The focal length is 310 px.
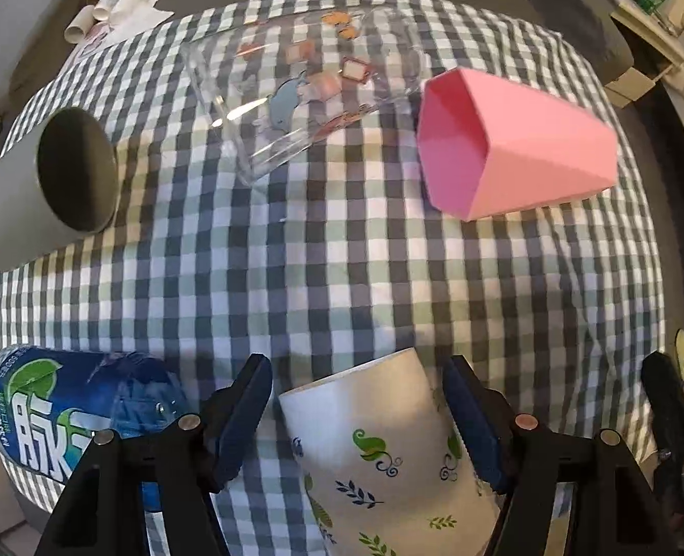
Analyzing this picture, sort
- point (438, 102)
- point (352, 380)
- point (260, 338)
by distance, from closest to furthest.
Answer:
point (352, 380) → point (438, 102) → point (260, 338)

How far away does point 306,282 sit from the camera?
5.52 inches

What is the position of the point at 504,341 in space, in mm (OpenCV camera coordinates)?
(81, 32, 139)

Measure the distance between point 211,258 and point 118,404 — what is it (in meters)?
0.097

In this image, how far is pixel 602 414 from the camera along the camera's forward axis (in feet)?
0.437

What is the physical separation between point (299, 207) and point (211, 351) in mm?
79

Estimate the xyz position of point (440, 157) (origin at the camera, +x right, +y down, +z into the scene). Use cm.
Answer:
(4.3, -5.3, 12.6)

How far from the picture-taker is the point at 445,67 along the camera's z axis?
153mm

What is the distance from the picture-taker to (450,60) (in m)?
0.153

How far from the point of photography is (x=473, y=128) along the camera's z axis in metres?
0.094

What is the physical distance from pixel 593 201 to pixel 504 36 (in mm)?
139

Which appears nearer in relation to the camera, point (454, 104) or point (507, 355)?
point (454, 104)

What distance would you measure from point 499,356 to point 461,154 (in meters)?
0.097

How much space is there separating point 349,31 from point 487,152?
0.237ft

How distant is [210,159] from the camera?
0.147 m

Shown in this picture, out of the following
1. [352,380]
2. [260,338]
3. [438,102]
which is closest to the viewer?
[352,380]

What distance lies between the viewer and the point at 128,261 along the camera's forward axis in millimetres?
140

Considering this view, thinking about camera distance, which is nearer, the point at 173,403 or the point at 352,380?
the point at 352,380

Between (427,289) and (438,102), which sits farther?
(427,289)

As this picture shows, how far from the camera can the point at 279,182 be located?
14.5 centimetres

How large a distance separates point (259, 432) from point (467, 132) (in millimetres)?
154

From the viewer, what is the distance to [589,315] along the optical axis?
141mm

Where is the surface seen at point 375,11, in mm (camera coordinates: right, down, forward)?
(13, -117, 101)
